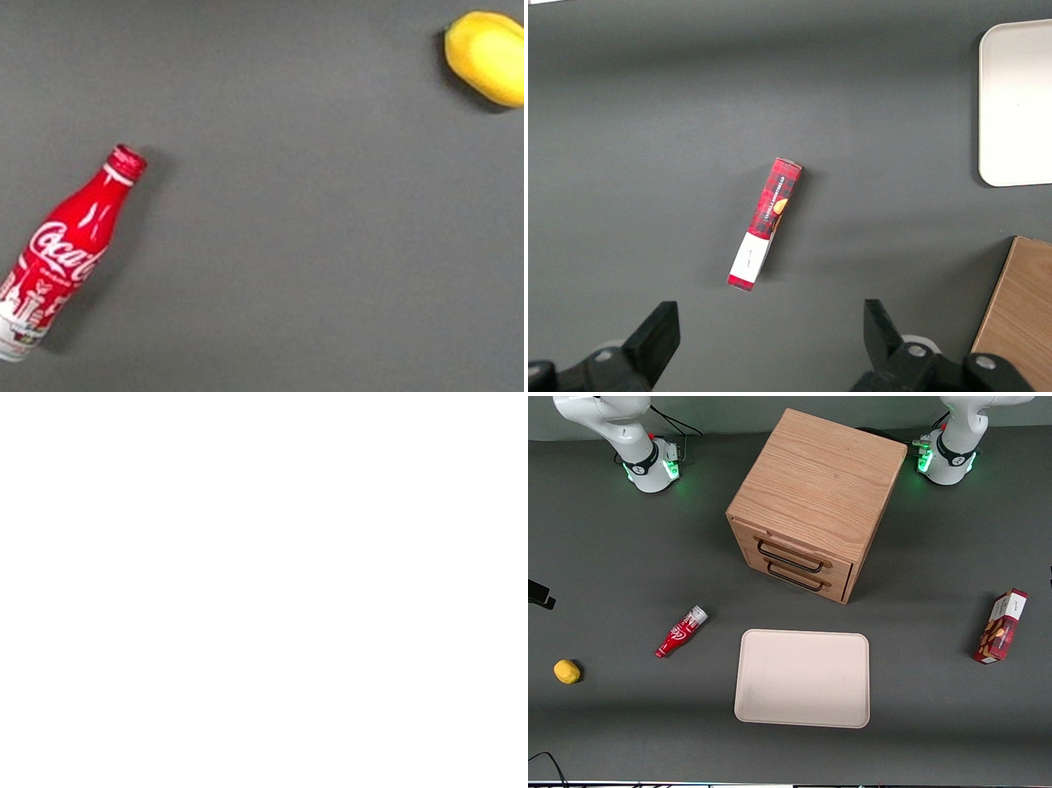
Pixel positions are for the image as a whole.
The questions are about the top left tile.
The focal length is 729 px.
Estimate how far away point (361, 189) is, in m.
0.574
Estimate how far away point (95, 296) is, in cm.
59.9
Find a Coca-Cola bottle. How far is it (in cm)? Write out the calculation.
Position in the image: (59, 257)
Endpoints: (34, 232), (89, 272)
Size in the image = sqrt((89 - 34)^2 + (272 - 232)^2) = 68 px
True size: about 5.2 cm
Depth = focal length * true size / size in the image = 729 * 5.2 / 68 = 55.7 cm
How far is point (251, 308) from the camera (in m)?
0.590
